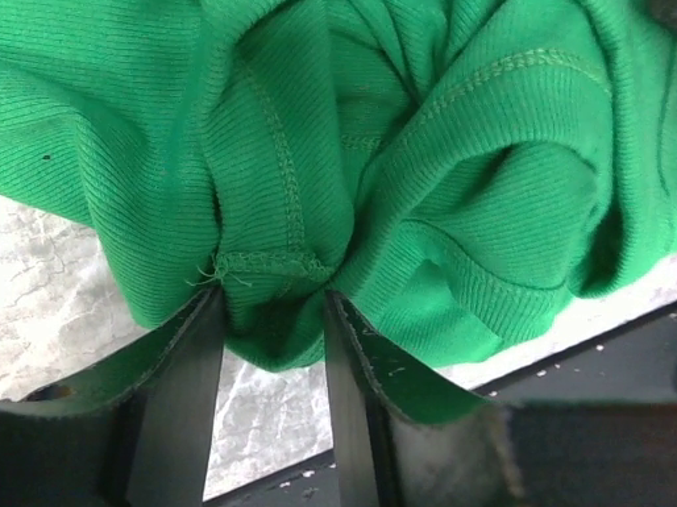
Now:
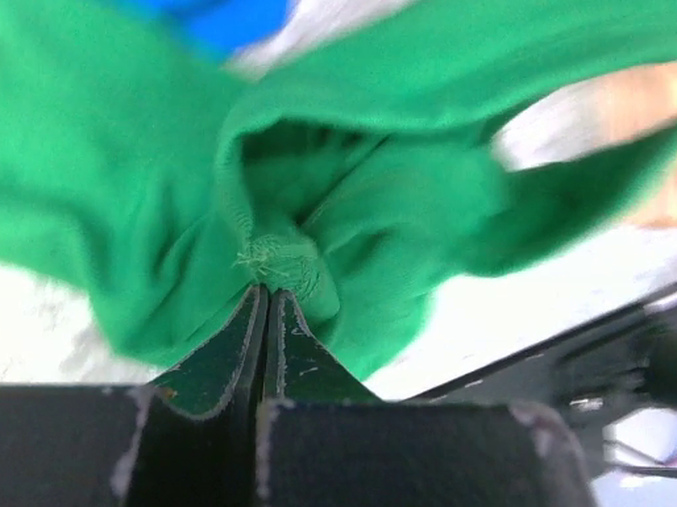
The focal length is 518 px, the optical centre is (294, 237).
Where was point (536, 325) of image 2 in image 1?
[676, 273]
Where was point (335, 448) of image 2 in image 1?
on the gripper
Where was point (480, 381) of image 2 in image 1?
[600, 340]
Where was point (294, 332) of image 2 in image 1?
on the gripper
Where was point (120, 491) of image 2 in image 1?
on the gripper
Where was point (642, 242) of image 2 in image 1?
out of view
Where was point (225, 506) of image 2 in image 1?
on the gripper
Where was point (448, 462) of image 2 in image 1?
on the gripper
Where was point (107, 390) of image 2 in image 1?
on the gripper
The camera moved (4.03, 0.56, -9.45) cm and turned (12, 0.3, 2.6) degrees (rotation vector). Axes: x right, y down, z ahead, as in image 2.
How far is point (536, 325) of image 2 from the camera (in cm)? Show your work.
Match in image 1: (676, 273)
Lens distortion: small
Without the rotation = (676, 273) rotated by (-12, -0.3, -2.6) degrees = (688, 367)
Disparity in x = 688 - 536 = 152 px
Pixels from centre = 688 - 294 = 394 px
Depth = (focal length * move right - pixels from centre * move ahead) / disparity = (518 * 4.03 - 394 * (-9.45)) / 152 = (2087.54 - (-3723.3)) / 152 = 5810.84 / 152 = 38.2 cm
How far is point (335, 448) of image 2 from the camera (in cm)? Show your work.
Match in image 1: it moves with the camera, so can't triangulate
Estimated depth ≈ 3.3 cm
